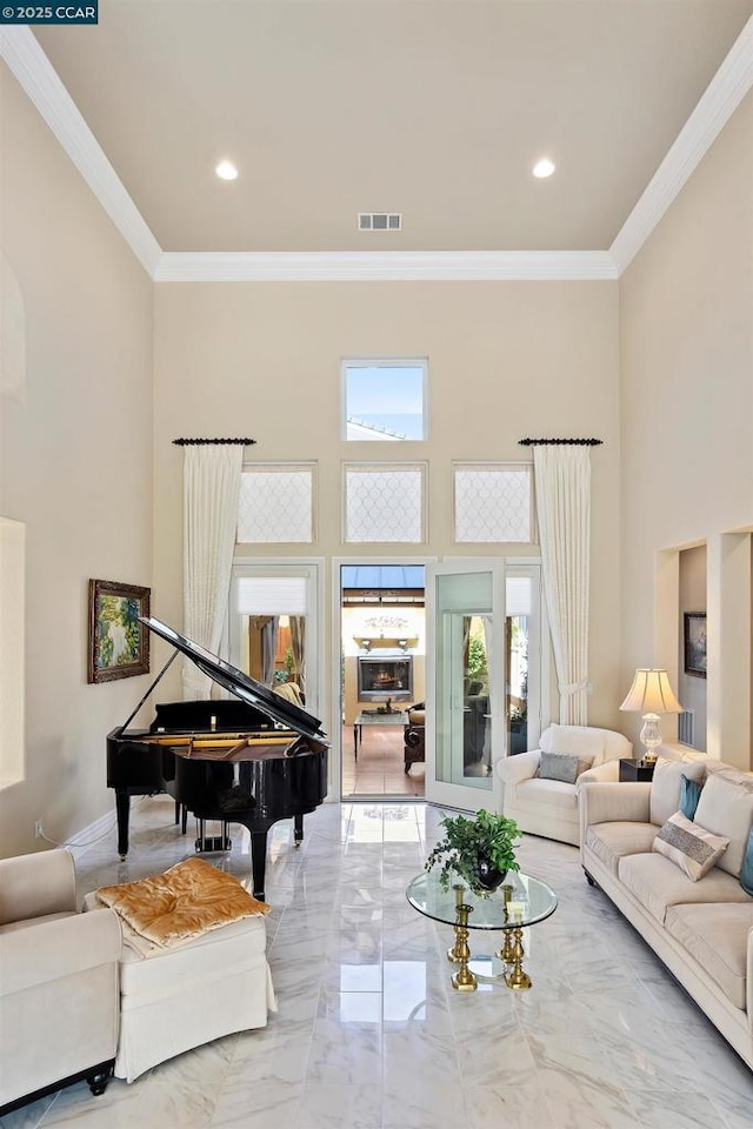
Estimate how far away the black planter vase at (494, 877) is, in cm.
357.4
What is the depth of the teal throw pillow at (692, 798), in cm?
413.7
